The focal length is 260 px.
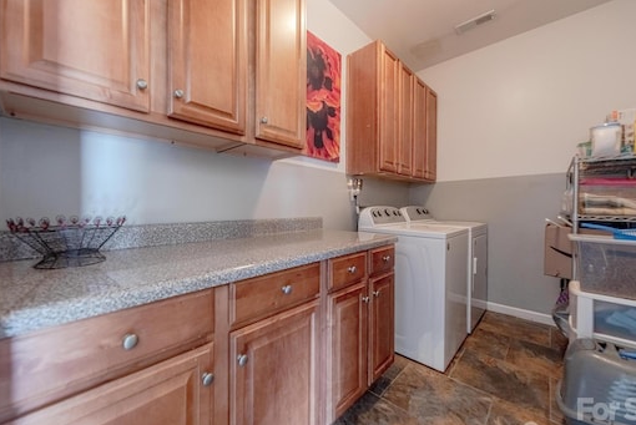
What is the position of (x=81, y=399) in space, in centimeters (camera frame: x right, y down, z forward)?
(-50, 39, 55)

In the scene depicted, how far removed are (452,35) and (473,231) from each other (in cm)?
186

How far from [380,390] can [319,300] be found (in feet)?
2.99

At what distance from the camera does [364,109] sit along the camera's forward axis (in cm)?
217

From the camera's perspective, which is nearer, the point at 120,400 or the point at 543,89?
the point at 120,400

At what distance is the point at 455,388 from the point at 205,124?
200 centimetres

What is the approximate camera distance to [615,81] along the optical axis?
7.27 ft

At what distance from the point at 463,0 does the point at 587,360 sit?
247 centimetres

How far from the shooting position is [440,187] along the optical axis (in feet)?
10.1

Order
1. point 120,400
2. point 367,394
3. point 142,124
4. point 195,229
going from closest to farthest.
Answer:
point 120,400 → point 142,124 → point 195,229 → point 367,394

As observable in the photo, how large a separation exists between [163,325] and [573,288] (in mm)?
2058

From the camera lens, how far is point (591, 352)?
49.4 inches

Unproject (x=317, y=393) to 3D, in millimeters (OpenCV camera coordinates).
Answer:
(-10, 762, 1141)

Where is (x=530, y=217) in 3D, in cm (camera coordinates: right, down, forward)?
(197, 4, 257)

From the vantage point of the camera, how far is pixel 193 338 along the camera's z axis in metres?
0.72

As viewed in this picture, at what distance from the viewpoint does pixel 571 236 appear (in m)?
1.54

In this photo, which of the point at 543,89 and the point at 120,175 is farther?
the point at 543,89

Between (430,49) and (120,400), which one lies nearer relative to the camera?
(120,400)

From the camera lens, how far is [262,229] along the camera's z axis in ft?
5.24

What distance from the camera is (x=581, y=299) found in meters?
1.50

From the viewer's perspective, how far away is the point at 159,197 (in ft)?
3.89

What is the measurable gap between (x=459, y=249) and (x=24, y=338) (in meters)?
2.20

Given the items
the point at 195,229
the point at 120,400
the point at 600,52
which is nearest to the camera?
the point at 120,400
